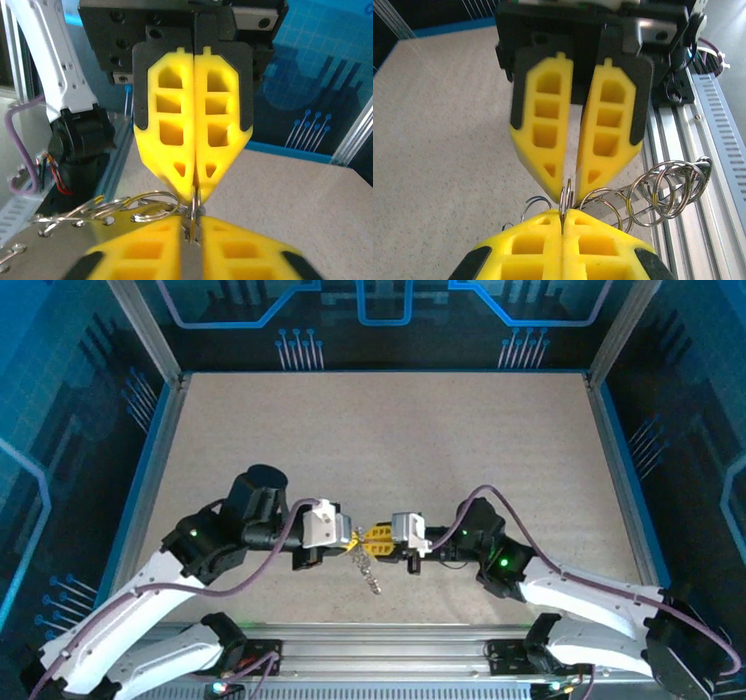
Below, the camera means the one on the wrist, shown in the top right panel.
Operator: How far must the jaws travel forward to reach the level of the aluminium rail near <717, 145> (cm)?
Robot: around 24.4 centimeters
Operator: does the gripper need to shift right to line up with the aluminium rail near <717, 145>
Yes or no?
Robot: yes
